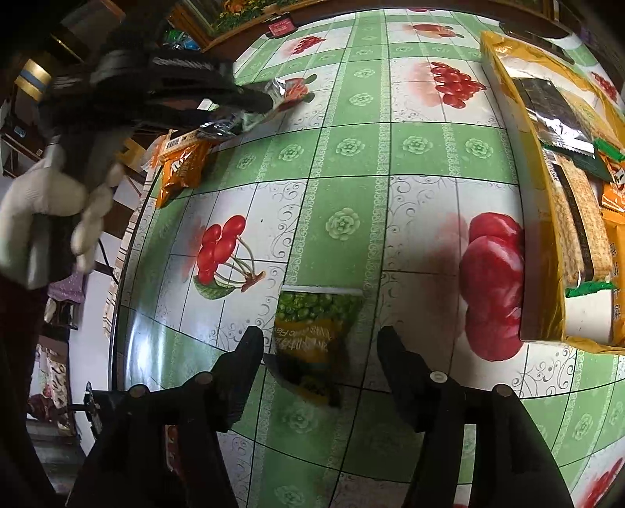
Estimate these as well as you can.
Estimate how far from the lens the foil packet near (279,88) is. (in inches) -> The depth is 6.3 in.
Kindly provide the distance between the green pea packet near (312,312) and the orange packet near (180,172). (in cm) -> I get 20.0 cm.
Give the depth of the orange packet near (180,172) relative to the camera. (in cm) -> Somewhere near 20.5 cm.
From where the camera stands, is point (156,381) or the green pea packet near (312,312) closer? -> Should be the green pea packet near (312,312).
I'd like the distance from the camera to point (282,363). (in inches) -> It's roughly 5.4 in from the lens.
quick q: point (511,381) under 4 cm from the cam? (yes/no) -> No
